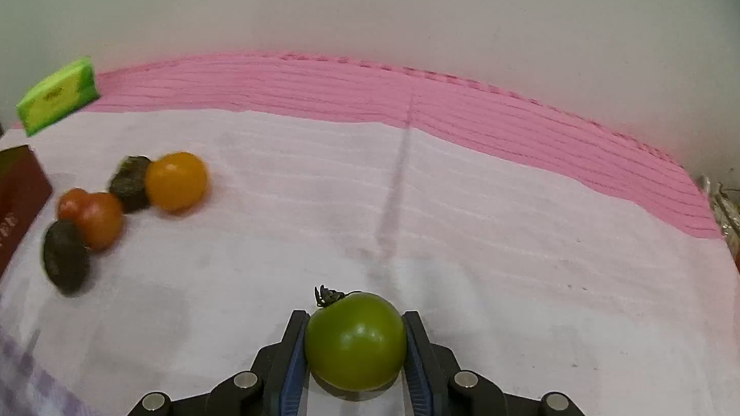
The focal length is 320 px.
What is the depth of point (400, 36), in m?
0.30
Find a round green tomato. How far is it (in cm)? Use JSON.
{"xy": [355, 338], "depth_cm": 9.4}
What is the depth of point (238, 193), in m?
0.18
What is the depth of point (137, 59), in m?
0.35
